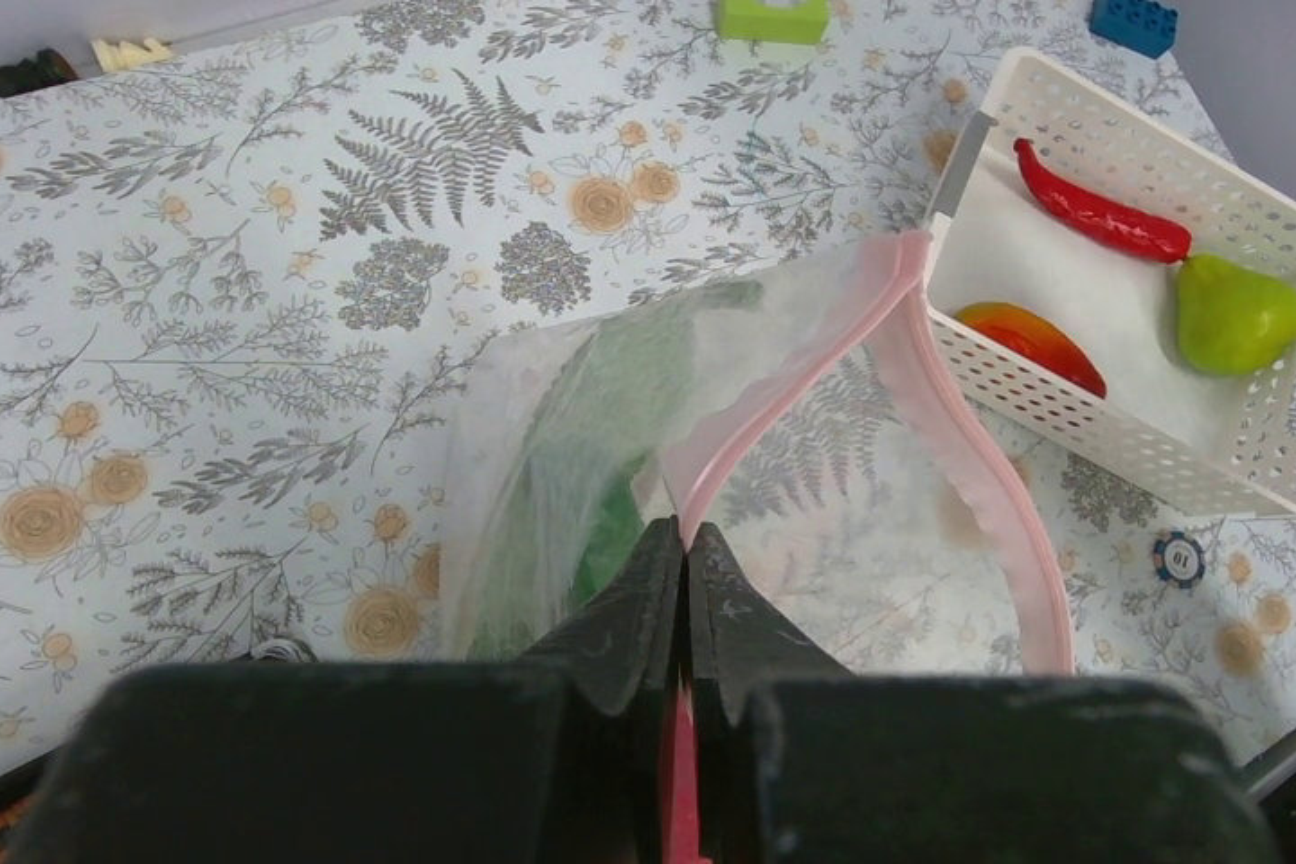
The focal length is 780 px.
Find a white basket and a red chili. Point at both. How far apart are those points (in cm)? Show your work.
White basket: at (1187, 184), depth ≈ 53.2 cm
Red chili: at (1127, 229), depth ≈ 55.4 cm
Offset in the image plane ≈ 3.9 cm
Depth offset = 55.4 - 53.2 = 2.2 cm
Distance = √(offset in the image plane² + depth offset²) = √(3.9² + 2.2²) = 4.5 cm
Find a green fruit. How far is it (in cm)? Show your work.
Location: (1239, 305)
Edge pixels: (1242, 267), (1242, 373)
Size in pixels = 373 - 267 = 106 px
Real size ≈ 7.4 cm
Distance = focal length × real size / size in pixels = 780 × 7.4 / 106 = 54.5 cm
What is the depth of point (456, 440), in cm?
45.1
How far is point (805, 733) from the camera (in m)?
0.03
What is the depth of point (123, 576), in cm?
40.5
